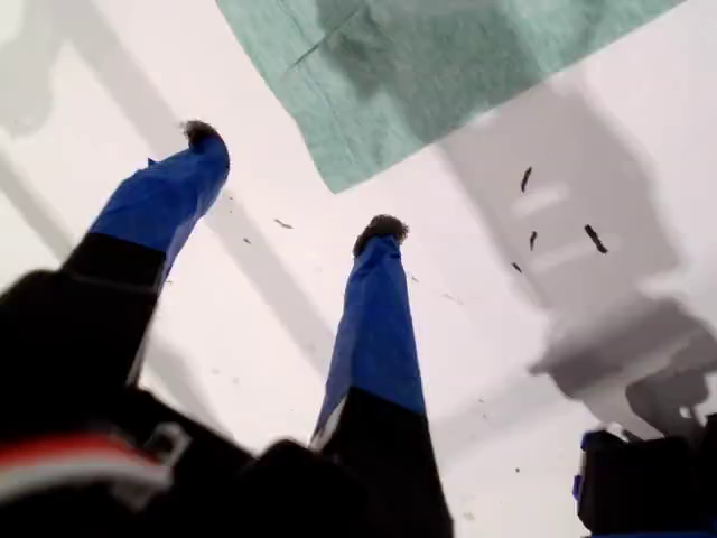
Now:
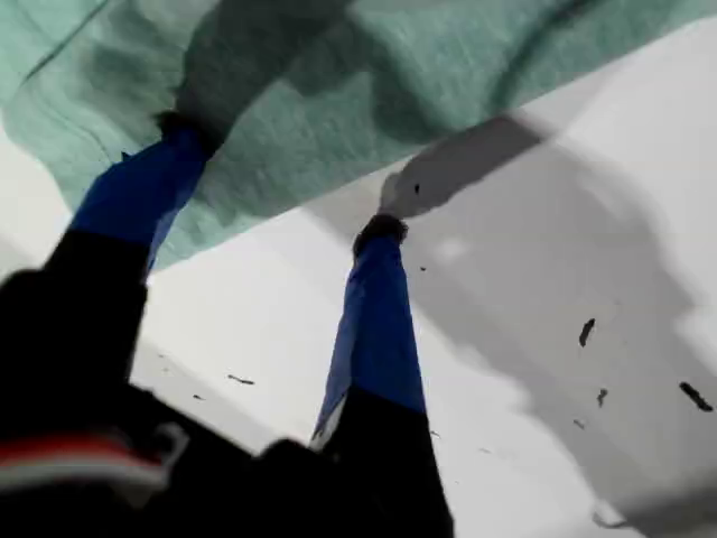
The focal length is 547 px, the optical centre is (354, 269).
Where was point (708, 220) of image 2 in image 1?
[667, 86]
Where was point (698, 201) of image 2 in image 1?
[662, 70]
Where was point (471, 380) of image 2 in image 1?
[485, 234]
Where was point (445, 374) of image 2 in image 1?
[467, 227]
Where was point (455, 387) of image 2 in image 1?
[472, 241]
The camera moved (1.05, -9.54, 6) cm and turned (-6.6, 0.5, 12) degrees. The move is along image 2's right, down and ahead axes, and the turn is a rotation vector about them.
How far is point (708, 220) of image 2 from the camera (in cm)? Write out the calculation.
Same point in image 1: (667, 86)
Lens distortion: small
Without the rotation = (667, 86) rotated by (6.6, -0.5, -12) degrees = (624, -51)
Disparity in y = -51 − 220 = -271 px
Pixels from centre = -51 − 269 = -320 px
Depth = (focal length × move down − pixels from centre × move ahead) / disparity = (547 × (-9.54) − (-320) × 6) / (-271) = (-5218.38 − (-1920)) / (-271) = -3298.38 / (-271) = 12.2 cm
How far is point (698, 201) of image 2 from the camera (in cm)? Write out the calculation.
Same point in image 1: (662, 70)
Lens distortion: small
Without the rotation = (662, 70) rotated by (6.6, -0.5, -12) degrees = (616, -67)
Disparity in y = -67 − 201 = -268 px
Pixels from centre = -67 − 269 = -336 px
Depth = (focal length × move down − pixels from centre × move ahead) / disparity = (547 × (-9.54) − (-336) × 6) / (-268) = (-5218.38 − (-2016)) / (-268) = -3202.38 / (-268) = 11.9 cm
